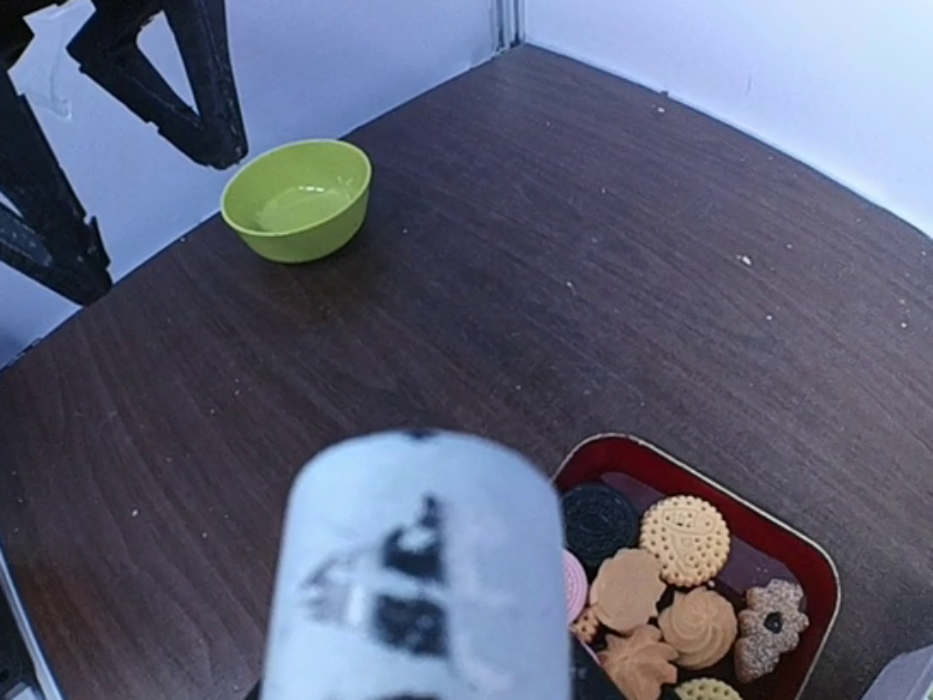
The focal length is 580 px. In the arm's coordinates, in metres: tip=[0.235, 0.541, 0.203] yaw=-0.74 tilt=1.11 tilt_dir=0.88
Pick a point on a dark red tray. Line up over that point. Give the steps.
Dark red tray: at (767, 548)
Going straight down, the gripper lands at: (434, 657)
Error right in the picture ≈ 0.158 m
Error up in the picture ≈ 0.061 m
Picture right, in the arm's axes = (cos(yaw), sin(yaw)) = (cos(-0.74), sin(-0.74)) = (0.738, -0.674)
Picture up, in the arm's axes = (-sin(yaw), cos(yaw)) = (0.674, 0.738)
Move = error right · picture right + error up · picture up = 0.158 · (0.738, -0.674) + 0.061 · (0.674, 0.738) = (0.158, -0.061) m
New position = tip + move = (0.235, 0.541) + (0.158, -0.061) = (0.393, 0.480) m
Distance to move = √(0.158² + (-0.061)²) = 0.169 m
Lined up before the move (within 0.02 m)? 0.169 ≥ 0.02, so no
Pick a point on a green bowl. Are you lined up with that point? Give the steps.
Green bowl: at (297, 204)
Going straight down, the gripper lands at: (434, 657)
Error right in the picture ≈ -0.119 m
Error up in the picture ≈ 0.356 m
Picture right, in the arm's axes = (cos(yaw), sin(yaw)) = (cos(-0.74), sin(-0.74)) = (0.738, -0.674)
Picture up, in the arm's axes = (-sin(yaw), cos(yaw)) = (0.674, 0.738)
Move = error right · picture right + error up · picture up = -0.119 · (0.738, -0.674) + 0.356 · (0.674, 0.738) = (0.152, 0.343) m
New position = tip + move = (0.235, 0.541) + (0.152, 0.343) = (0.387, 0.884) m
Distance to move = √(0.152² + 0.343²) = 0.375 m
Lined up (within 0.02 m)? 0.375 ≥ 0.02, so no
